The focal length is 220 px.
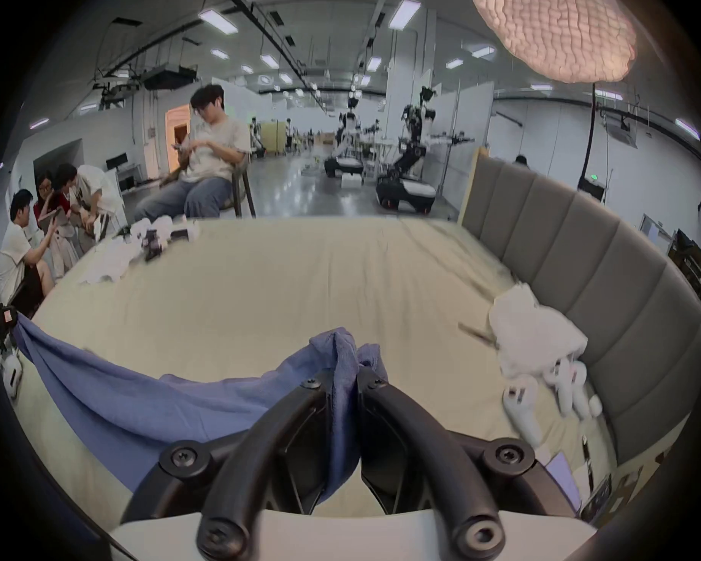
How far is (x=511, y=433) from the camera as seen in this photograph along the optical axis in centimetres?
23.4

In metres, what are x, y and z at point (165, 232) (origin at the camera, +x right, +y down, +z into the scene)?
(-0.701, -0.176, 0.607)

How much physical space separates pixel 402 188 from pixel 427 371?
2.231 m

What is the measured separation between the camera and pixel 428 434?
53mm

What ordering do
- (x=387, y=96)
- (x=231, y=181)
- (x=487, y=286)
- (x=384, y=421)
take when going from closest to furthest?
(x=384, y=421)
(x=487, y=286)
(x=231, y=181)
(x=387, y=96)

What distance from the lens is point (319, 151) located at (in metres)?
5.699

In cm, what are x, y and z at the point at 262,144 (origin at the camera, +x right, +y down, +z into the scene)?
(-269.8, -415.3, 543.5)

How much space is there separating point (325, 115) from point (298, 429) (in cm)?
724.2

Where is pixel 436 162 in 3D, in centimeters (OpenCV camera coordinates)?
(144.1, -196.5, 308.3)

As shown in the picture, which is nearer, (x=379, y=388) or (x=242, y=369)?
(x=379, y=388)

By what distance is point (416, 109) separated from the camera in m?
1.776

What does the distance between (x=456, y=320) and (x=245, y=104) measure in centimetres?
782.8

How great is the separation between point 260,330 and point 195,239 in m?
0.551

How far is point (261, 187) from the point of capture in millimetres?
3083

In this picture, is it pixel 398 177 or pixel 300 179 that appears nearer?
pixel 398 177

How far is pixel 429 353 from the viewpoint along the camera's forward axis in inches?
14.60

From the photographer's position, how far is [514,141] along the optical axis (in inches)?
193.16

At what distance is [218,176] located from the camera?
105.3cm

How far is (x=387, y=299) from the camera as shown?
0.485 m

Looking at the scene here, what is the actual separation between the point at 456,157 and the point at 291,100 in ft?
18.190

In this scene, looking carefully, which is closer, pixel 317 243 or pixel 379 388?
pixel 379 388

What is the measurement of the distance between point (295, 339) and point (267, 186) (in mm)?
3445

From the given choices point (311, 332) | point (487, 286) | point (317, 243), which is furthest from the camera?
point (317, 243)
